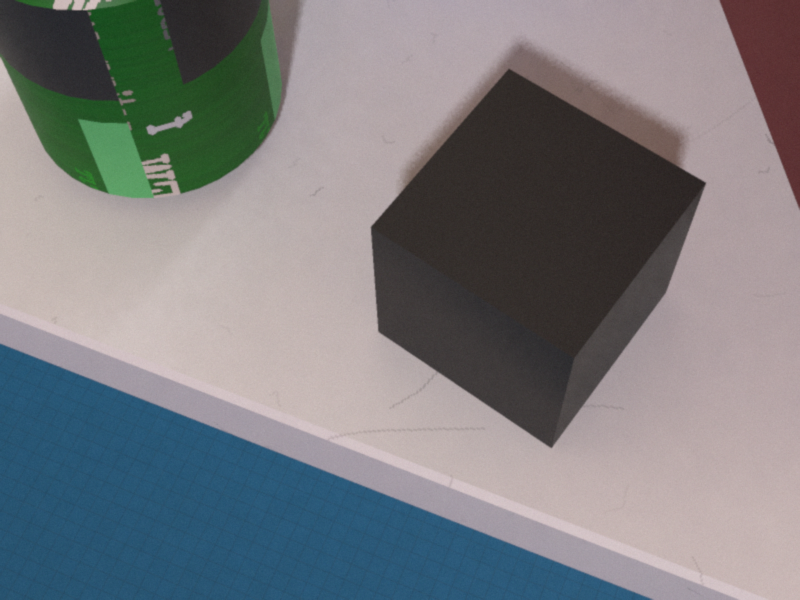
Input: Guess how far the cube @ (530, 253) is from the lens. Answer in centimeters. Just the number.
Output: 28.5
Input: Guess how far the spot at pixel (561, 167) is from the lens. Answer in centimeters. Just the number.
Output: 29.5
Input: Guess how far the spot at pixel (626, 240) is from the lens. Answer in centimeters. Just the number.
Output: 28.6
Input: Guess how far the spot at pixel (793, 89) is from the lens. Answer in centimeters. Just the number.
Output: 34.2
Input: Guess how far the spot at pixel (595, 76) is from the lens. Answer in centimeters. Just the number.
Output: 37.4
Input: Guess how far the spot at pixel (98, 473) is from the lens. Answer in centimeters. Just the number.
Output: 132.1
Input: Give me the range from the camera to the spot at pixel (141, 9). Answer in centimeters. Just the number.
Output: 28.4
